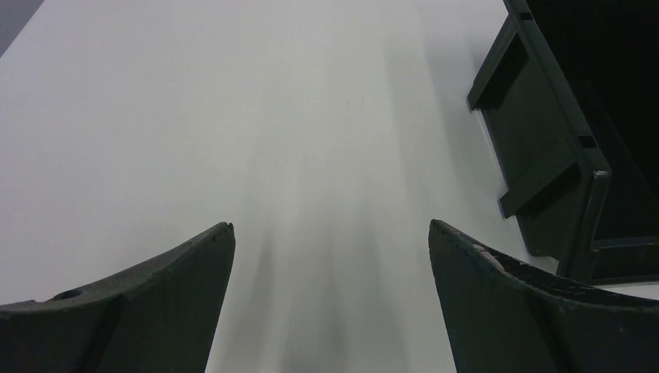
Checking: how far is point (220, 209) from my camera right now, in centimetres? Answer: 21.4 centimetres
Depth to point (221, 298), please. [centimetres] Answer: 13.2 centimetres
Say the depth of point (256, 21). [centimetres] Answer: 30.3 centimetres
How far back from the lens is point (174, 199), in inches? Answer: 8.5 inches
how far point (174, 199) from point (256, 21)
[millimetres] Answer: 184 millimetres
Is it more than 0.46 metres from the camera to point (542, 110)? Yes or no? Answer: no
